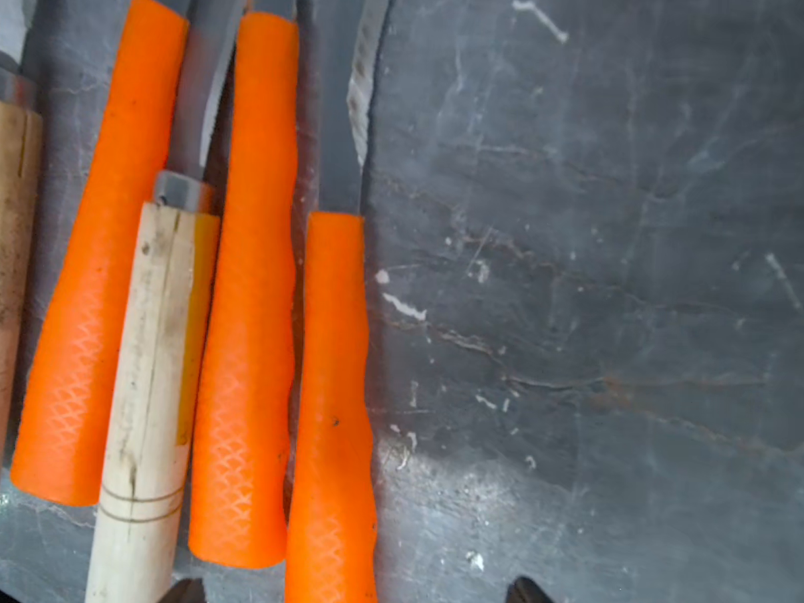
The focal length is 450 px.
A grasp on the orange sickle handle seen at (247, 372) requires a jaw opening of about 2.1 cm.
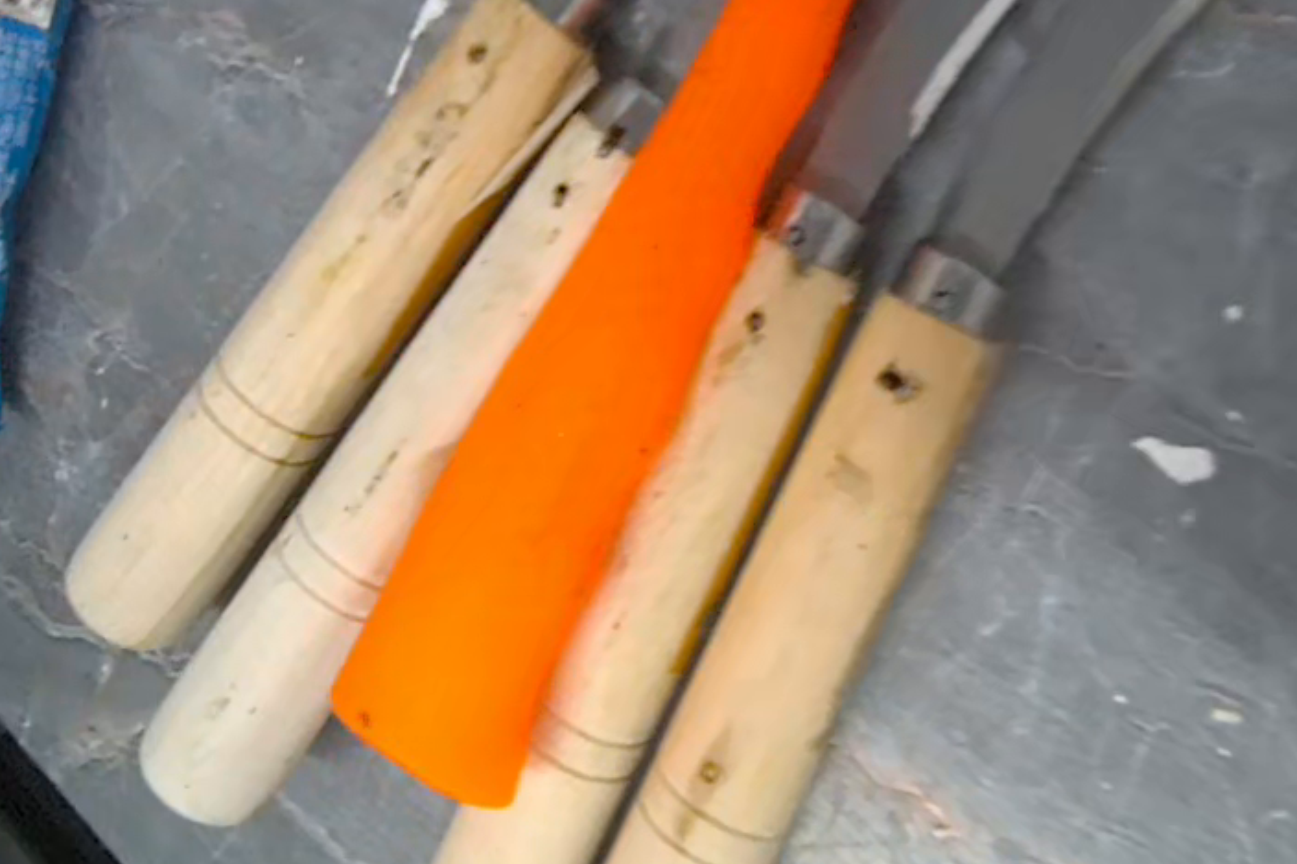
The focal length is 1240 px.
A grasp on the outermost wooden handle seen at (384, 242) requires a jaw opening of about 2.3 cm.
